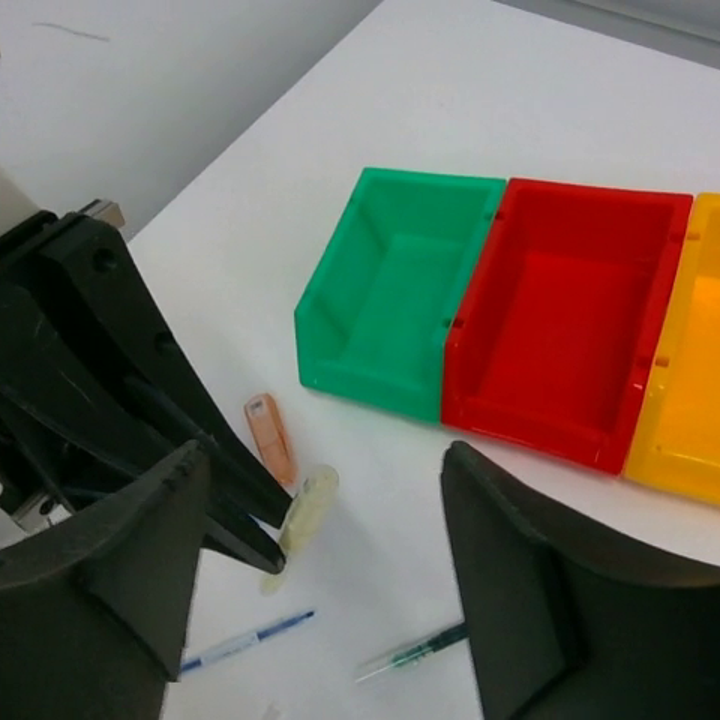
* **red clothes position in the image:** Can't see any red clothes
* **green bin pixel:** 393,293
